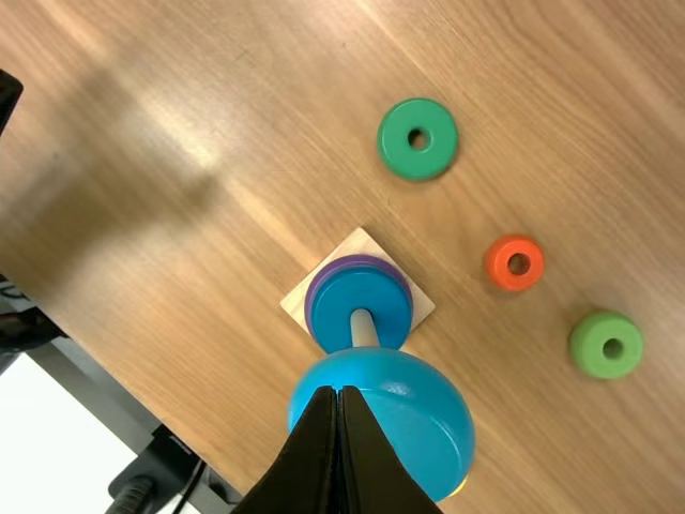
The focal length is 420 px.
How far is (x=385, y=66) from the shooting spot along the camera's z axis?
307mm

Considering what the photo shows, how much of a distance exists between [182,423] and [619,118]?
1.378ft

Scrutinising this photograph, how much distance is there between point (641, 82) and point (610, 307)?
0.17 m

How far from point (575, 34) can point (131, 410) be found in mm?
479

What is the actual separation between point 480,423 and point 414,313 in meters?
0.12

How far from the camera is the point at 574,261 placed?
1.073 ft

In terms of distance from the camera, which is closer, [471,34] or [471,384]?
[471,34]

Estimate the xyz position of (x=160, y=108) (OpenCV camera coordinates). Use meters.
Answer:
(-0.132, -0.113, 0.309)

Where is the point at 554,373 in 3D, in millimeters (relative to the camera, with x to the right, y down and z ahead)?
(180, 94, 339)

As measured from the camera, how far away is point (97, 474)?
1.145 feet

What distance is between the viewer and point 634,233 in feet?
1.06

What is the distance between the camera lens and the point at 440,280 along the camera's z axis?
1.076ft

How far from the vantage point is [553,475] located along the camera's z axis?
0.35 metres

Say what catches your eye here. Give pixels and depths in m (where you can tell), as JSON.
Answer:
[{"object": "purple ring", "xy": [318, 281]}, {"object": "light blue ring", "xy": [426, 428]}, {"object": "peg", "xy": [363, 328], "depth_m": 0.239}, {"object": "dark blue ring", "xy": [369, 303]}]

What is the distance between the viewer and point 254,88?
0.31 metres

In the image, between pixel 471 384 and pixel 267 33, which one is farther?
pixel 471 384

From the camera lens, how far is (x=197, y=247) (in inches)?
12.68
